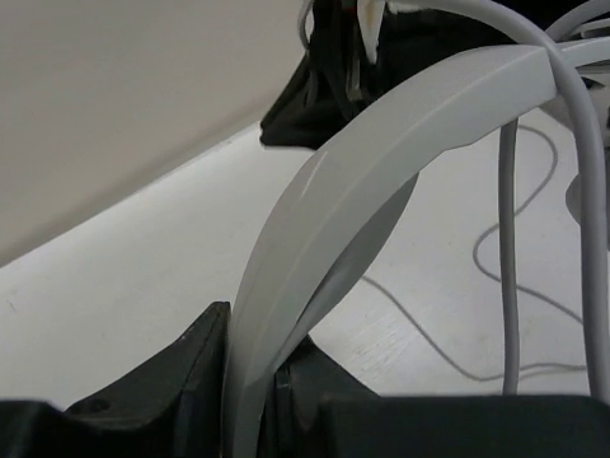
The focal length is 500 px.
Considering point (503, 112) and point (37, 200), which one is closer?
point (503, 112)

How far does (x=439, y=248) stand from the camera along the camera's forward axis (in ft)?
2.184

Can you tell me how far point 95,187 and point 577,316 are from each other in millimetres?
649

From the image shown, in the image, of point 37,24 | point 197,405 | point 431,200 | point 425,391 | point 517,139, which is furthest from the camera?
point 517,139

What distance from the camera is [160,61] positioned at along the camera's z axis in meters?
0.616

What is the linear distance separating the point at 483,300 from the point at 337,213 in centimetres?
58.9

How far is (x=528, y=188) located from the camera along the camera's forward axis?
725mm

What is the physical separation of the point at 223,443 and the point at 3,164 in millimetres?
583

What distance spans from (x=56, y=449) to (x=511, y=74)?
87mm

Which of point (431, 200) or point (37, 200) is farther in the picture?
point (431, 200)

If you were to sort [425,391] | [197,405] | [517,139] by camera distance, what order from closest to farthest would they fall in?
[197,405] → [425,391] → [517,139]

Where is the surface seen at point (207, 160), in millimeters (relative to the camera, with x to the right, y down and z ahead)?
(-147, -101, 747)

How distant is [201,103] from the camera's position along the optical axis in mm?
711

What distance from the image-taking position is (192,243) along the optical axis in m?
0.667

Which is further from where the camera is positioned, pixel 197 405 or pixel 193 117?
pixel 193 117

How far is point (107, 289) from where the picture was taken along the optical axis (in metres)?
0.628

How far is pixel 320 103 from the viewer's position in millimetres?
300

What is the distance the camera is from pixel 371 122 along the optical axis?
0.097m

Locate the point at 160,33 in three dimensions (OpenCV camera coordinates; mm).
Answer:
(-171, -229, 590)

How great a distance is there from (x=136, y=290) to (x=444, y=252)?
0.404 m

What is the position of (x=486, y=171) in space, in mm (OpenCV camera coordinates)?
(261, -83, 739)

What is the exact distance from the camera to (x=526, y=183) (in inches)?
28.76

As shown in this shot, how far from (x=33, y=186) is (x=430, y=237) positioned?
0.518m
